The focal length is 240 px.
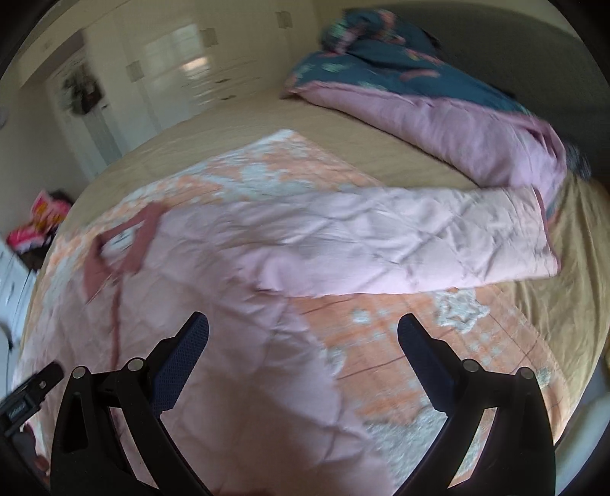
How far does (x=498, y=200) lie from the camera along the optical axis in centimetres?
24.8

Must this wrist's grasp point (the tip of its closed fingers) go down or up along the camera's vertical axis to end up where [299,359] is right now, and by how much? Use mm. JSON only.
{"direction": "down", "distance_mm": 49}

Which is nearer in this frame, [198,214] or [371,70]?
[198,214]

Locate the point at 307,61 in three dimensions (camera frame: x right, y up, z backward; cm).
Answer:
(1.7, 84.3, -79.1)

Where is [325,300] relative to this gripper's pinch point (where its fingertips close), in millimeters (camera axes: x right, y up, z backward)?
(20, -12, -96)

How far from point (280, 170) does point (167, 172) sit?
14.20 inches

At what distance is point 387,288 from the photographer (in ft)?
0.69

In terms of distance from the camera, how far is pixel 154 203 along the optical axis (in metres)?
0.36

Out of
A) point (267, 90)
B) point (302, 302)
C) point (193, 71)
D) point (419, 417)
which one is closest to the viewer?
point (419, 417)

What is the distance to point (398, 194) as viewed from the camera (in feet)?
0.96

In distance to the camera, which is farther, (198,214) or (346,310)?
(198,214)

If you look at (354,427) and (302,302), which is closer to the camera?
(354,427)

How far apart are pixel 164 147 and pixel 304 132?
65.8 centimetres

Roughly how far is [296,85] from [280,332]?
1.01 metres

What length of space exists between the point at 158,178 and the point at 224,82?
2000 millimetres

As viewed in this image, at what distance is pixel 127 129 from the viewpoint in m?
1.62

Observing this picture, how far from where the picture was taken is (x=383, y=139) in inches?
17.97

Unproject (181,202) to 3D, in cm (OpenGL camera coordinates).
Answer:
(-24.8, 9.8, -42.2)

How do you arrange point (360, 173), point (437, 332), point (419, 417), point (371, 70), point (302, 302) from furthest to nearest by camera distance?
point (371, 70) > point (360, 173) > point (302, 302) > point (437, 332) > point (419, 417)

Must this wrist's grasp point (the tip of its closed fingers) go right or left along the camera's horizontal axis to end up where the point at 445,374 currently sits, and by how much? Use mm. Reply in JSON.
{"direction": "right", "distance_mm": 46}

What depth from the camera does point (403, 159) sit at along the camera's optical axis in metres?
0.38

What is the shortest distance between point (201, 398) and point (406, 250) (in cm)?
24.3

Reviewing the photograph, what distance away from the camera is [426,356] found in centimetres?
7.4

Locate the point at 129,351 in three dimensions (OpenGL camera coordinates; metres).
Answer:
(-0.199, -0.115, -0.194)

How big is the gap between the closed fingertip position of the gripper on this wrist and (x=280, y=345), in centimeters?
6.6

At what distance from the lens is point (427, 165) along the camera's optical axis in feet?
1.18

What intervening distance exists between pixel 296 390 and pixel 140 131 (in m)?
2.62
